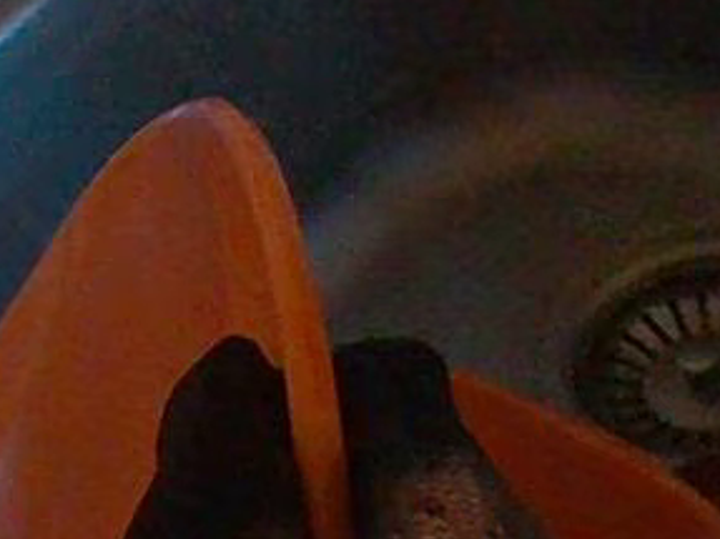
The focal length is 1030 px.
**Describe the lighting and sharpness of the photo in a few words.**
Dim, blurry and grainy

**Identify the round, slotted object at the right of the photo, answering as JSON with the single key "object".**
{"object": "drain strainer"}

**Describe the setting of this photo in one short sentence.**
The scene is inside a sink basin.

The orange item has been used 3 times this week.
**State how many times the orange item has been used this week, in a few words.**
3 times

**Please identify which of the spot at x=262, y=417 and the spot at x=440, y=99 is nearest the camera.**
spot at x=262, y=417

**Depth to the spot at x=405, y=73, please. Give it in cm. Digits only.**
44.2

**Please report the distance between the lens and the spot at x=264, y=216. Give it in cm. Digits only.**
9.7

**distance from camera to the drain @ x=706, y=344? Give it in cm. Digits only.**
38.3

